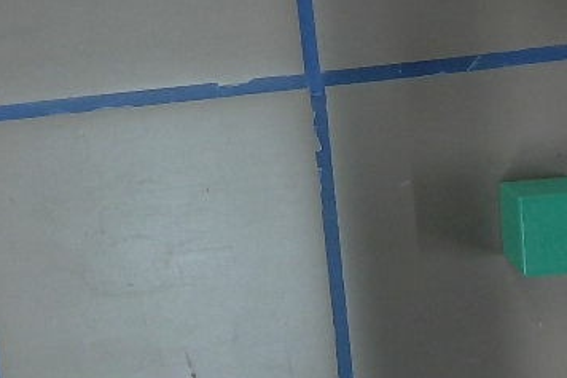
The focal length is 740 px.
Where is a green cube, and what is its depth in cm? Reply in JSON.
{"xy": [551, 228], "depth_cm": 43.6}
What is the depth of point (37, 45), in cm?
47.6
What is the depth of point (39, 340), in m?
0.50
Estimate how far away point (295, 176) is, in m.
0.48
